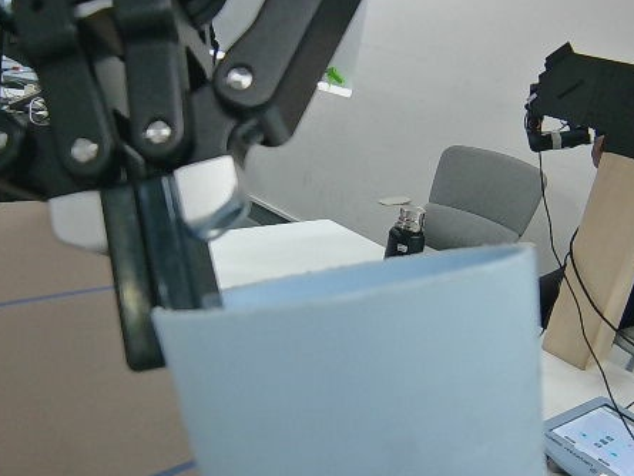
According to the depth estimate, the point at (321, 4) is 6 inches from the camera.
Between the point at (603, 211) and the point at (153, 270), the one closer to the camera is the point at (153, 270).
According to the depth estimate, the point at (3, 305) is 35 inches from the camera.
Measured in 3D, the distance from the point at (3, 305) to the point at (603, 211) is 39 inches.
